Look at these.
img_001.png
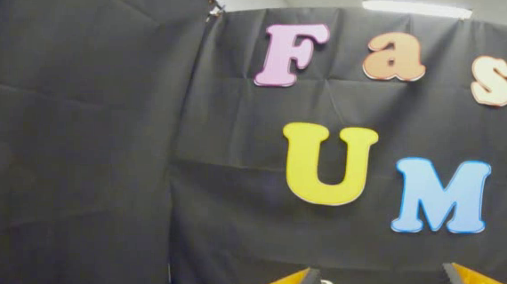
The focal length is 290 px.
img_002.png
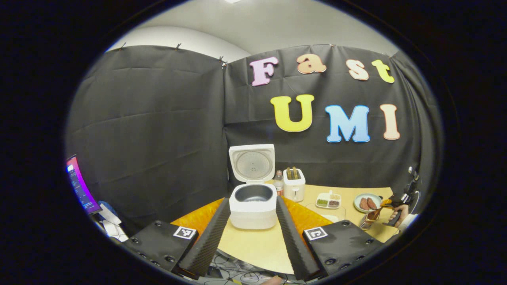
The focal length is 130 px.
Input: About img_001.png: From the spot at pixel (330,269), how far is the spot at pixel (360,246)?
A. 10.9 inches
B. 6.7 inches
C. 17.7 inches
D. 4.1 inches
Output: B
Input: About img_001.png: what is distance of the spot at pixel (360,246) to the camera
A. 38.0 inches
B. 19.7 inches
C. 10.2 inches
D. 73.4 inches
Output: A
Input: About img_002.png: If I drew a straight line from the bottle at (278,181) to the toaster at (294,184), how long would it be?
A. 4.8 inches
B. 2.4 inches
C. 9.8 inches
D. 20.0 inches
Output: A
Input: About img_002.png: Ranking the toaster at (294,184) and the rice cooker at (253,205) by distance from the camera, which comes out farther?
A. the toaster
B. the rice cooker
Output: A
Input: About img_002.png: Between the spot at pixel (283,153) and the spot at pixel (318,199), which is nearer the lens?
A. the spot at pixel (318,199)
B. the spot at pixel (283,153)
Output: A
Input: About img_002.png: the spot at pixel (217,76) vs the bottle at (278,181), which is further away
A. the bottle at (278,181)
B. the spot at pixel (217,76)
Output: B
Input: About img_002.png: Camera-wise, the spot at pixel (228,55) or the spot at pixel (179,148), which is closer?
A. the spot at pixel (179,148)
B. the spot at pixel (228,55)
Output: A
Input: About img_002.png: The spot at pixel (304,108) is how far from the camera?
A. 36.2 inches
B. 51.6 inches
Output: A
